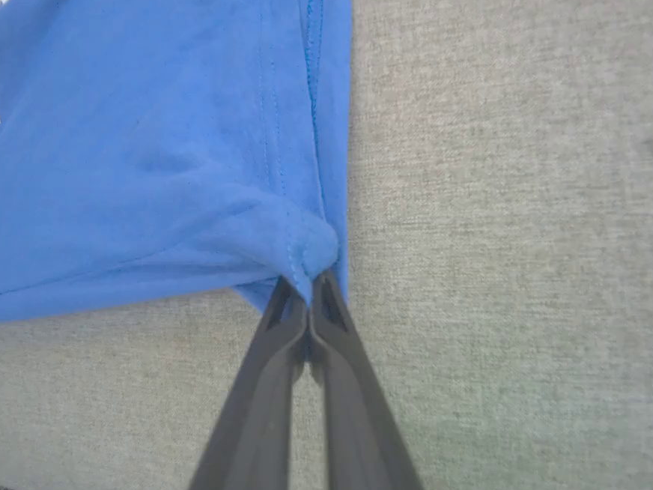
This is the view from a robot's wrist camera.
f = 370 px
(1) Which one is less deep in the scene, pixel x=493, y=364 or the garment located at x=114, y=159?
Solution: Pixel x=493, y=364
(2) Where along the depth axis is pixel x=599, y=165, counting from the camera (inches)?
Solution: About 4.4 in
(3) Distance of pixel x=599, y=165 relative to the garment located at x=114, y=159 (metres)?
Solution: About 0.180 m
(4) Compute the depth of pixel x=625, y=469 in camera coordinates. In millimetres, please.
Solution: About 103 mm
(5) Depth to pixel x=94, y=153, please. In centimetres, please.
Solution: About 16.2 cm
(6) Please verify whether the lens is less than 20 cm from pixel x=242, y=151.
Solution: Yes
